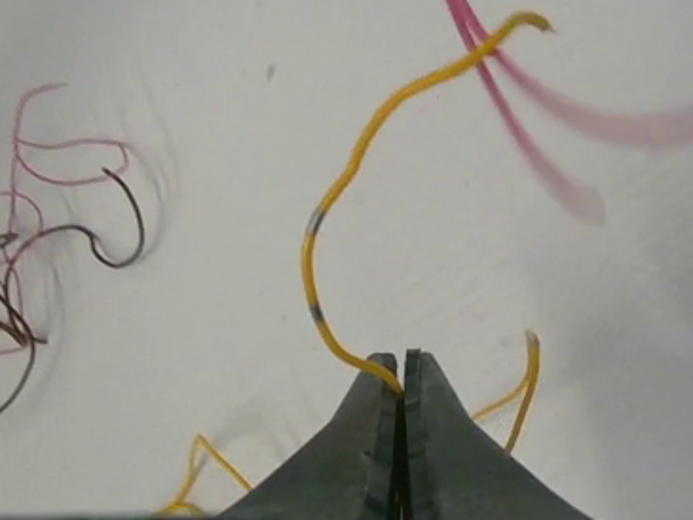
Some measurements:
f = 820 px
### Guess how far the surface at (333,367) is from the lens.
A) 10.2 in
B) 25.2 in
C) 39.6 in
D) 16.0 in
A)

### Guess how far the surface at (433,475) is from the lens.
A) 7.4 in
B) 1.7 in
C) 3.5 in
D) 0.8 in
C)

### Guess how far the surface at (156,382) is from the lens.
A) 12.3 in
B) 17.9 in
A)

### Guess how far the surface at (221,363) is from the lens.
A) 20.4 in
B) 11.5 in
B)

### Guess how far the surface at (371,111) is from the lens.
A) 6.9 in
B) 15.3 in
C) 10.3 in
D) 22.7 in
C)

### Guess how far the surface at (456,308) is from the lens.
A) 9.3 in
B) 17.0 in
A)

